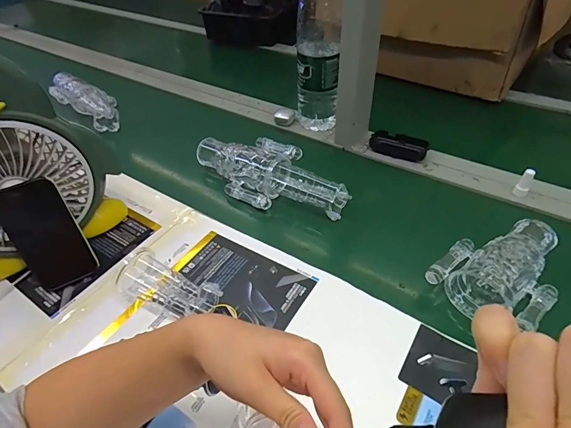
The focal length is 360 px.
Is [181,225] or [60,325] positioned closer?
[60,325]

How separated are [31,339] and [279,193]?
409 millimetres

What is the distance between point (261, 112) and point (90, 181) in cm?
41.7

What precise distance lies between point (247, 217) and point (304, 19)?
0.366 meters

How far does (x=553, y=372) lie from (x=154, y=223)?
576mm

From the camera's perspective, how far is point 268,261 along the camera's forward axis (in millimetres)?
530

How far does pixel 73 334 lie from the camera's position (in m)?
0.473

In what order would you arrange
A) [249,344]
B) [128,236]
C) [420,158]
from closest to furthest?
[249,344] → [128,236] → [420,158]

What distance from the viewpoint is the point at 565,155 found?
33.10 inches

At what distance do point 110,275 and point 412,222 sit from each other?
0.466 metres

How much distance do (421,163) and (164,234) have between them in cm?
48.1

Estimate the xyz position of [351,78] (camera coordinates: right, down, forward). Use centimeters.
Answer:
(11.5, -23.6, 62.9)

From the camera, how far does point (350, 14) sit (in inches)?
21.97

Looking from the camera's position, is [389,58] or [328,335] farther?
[389,58]

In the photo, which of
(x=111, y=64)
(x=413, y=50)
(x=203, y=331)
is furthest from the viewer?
(x=111, y=64)

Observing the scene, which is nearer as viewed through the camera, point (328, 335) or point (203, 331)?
point (203, 331)

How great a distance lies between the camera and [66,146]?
509 mm

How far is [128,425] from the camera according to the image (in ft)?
1.027

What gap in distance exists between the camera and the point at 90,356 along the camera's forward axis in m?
0.325

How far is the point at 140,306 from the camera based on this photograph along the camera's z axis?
1.609 ft

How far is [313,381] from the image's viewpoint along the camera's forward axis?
22.3 centimetres

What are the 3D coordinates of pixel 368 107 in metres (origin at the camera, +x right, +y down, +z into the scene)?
(0.160, -0.206, 0.701)

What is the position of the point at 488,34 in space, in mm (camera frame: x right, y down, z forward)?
(409, -362, 729)
